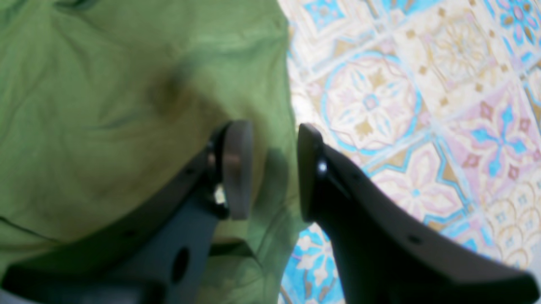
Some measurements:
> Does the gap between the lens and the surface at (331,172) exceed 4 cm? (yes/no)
Yes.
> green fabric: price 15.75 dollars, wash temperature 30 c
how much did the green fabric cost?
15.75 dollars
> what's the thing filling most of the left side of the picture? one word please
cloth
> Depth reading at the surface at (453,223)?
20.4 cm.
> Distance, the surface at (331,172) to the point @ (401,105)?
15.5 cm.
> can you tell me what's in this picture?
a black two-fingered gripper is held over a rumpled green cloth lying on a surface with a colorful floral tile pattern.
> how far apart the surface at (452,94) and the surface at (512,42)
7.3 cm.
